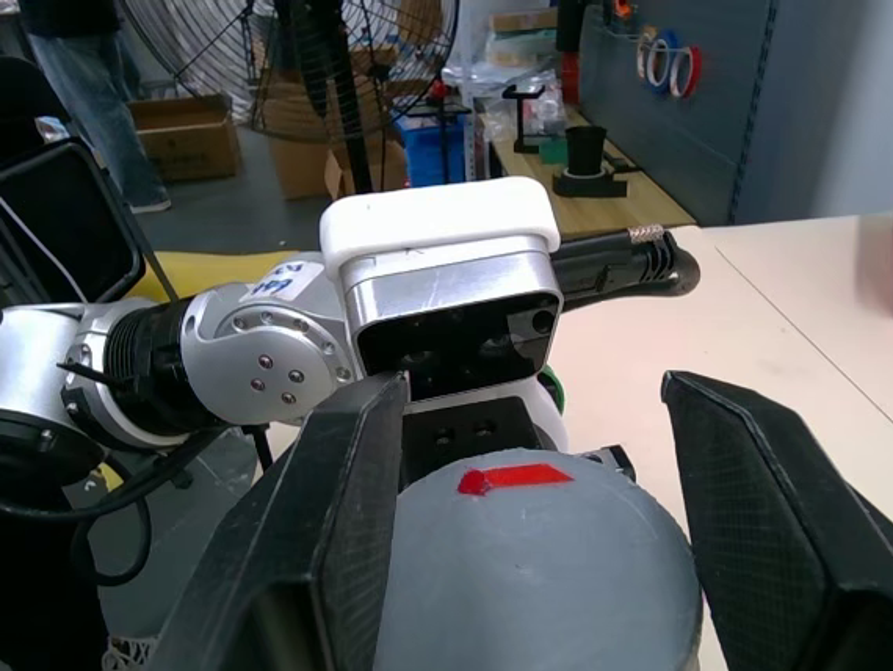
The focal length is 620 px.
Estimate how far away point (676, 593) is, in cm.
8.1
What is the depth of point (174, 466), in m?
0.268
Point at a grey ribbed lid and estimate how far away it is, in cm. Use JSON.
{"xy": [533, 582], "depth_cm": 8.3}
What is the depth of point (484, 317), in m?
0.121
